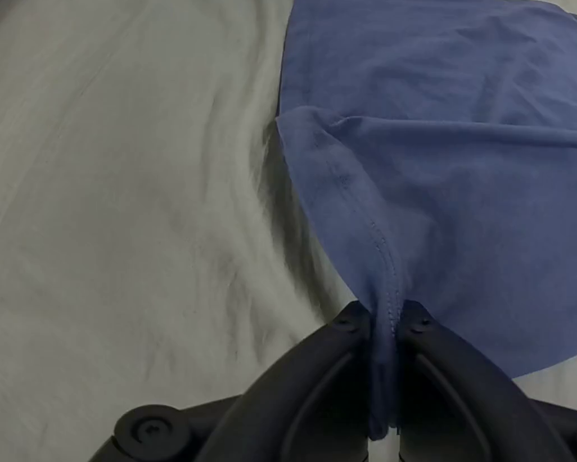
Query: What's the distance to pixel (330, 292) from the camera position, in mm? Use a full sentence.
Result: The distance from the camera to pixel (330, 292) is 149mm.
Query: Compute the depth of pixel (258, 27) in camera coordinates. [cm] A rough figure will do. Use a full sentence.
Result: The range from the camera to pixel (258, 27) is 22cm.
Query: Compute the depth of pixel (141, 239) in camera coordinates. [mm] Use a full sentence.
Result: Along the camera's viewing axis, pixel (141, 239) is 169mm out.
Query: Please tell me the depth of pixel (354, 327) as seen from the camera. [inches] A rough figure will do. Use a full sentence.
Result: The depth of pixel (354, 327) is 4in.
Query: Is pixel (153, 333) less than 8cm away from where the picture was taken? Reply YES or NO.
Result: NO
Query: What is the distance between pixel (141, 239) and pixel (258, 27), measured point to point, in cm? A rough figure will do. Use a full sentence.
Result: From pixel (141, 239) to pixel (258, 27) it is 18cm.
